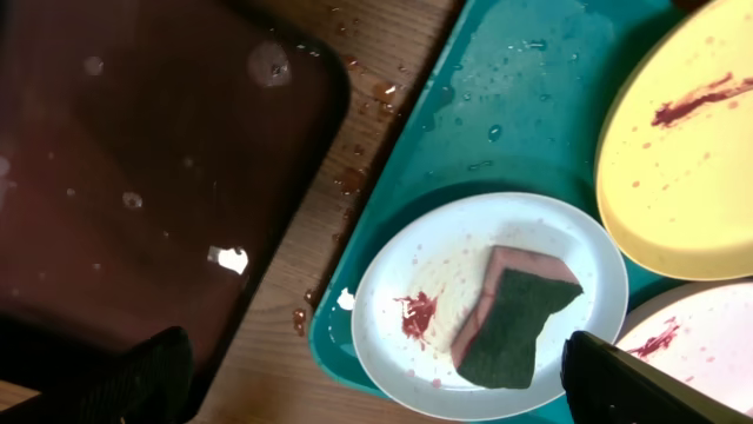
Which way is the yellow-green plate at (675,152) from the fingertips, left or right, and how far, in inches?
7.2 inches to the right or so.

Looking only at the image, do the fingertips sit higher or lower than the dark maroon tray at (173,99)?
In the image, the fingertips appear lower than the dark maroon tray at (173,99).

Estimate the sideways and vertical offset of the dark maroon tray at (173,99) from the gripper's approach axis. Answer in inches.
Move the gripper 4.6 inches to the left and 1.4 inches up.

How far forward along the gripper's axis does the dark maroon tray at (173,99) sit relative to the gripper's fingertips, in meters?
About 0.152 meters along the axis.

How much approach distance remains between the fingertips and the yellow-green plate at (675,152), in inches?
6.0 inches.

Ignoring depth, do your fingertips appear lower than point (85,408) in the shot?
No.

